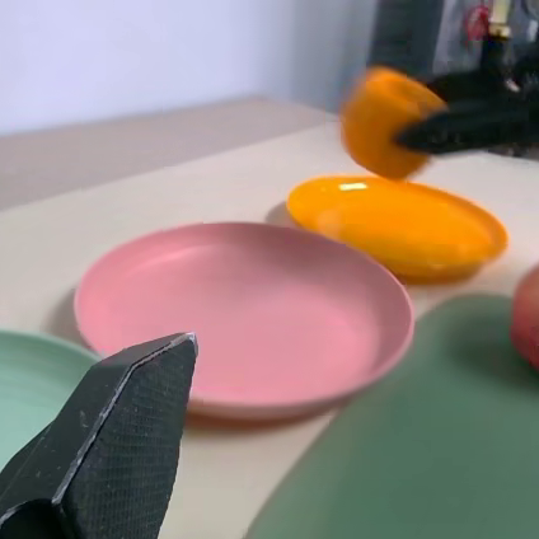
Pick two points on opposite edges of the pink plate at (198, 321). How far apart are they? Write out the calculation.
Physical span: about 18.1 cm
Edges: (78, 321), (412, 321)
Span in the image = 412 - 78 = 334 px
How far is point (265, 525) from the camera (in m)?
0.190
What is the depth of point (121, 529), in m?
0.067
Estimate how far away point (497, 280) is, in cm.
39.8
